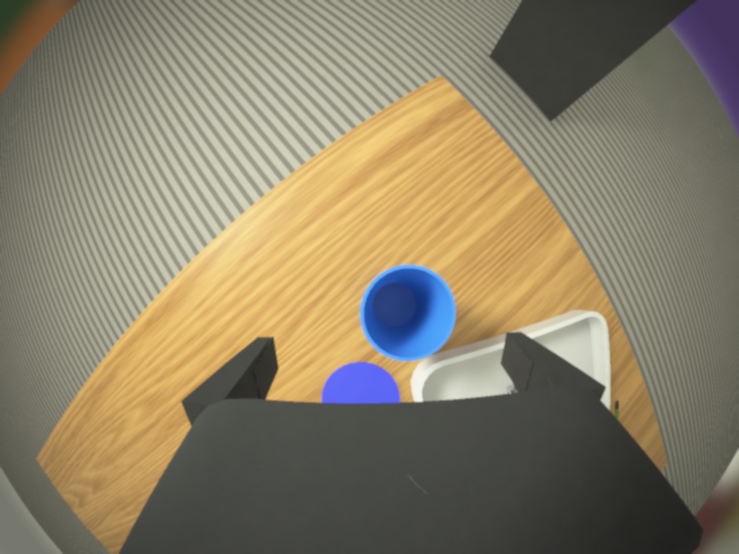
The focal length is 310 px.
Operator: Give me the range from the camera to the cup seen at (407, 312).
(a) 35.6 cm (b) 70.8 cm (c) 17.9 cm (d) 9.0 cm
Robot: (a) 35.6 cm
Operator: Depth estimate for the surface at (609, 31), please.
(a) 122.6 cm (b) 67.6 cm
Robot: (b) 67.6 cm
Operator: Looking at this photo, what's the depth of the surface at (50, 189)?
(a) 123.9 cm (b) 65.1 cm
Robot: (a) 123.9 cm
Operator: How far is the cup seen at (407, 312) away from the coaster seen at (360, 385)?
(a) 10.3 cm (b) 3.6 cm (c) 6.0 cm (d) 17.4 cm
Robot: (a) 10.3 cm
